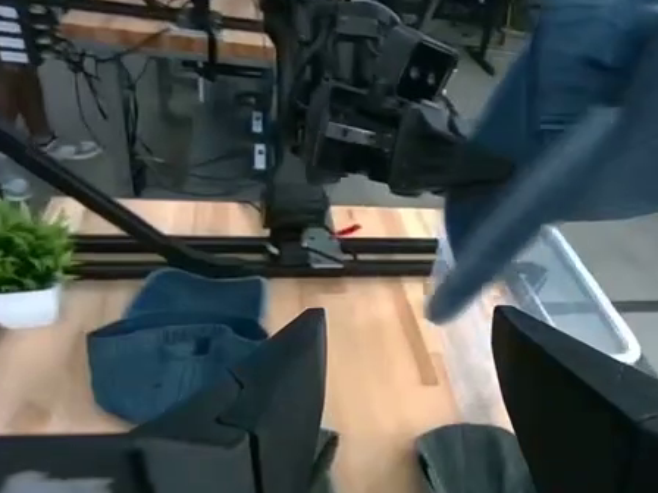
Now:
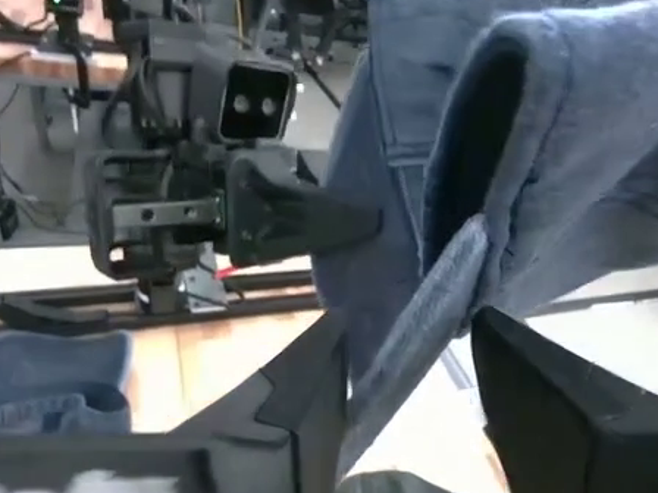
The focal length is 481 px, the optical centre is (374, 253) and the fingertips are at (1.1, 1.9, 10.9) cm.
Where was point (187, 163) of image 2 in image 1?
[363, 110]
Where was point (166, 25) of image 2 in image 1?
[348, 6]
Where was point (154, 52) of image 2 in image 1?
[339, 26]
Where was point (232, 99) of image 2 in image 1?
[409, 68]
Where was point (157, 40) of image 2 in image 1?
[343, 17]
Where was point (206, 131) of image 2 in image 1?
[386, 87]
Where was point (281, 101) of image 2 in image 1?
[440, 77]
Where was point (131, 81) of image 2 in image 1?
[317, 47]
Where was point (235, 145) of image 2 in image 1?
[404, 102]
